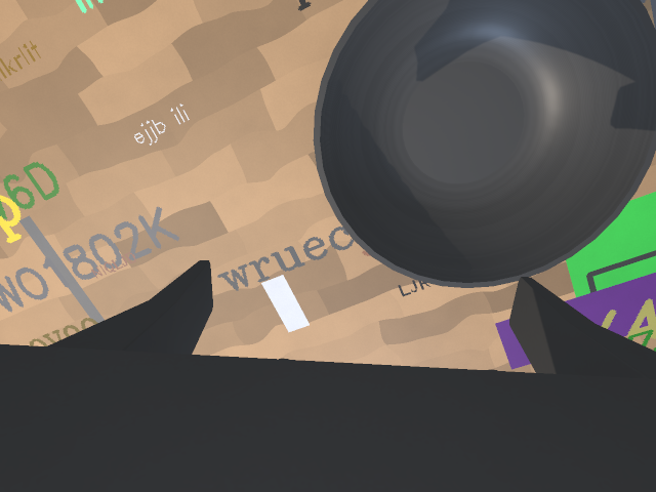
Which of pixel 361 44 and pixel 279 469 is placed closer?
pixel 279 469

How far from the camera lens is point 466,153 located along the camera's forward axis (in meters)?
0.237

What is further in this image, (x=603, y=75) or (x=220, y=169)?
(x=220, y=169)

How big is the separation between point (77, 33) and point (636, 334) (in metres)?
0.372

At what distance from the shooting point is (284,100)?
9.34 inches

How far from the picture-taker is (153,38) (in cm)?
23.0

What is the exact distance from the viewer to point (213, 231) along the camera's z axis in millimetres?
270

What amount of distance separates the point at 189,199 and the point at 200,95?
0.199ft

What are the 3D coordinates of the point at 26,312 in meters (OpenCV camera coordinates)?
(-0.209, 0.046, 0.303)

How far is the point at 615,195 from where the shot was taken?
20.4cm

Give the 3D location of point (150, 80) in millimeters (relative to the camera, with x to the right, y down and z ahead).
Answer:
(-97, -90, 238)

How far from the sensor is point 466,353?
0.291m

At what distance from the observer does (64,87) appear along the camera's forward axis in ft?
0.796

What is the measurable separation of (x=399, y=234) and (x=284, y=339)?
11.6cm

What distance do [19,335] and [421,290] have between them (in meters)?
0.283

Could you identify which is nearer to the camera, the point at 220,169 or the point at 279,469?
the point at 279,469

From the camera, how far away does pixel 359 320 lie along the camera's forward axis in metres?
0.287
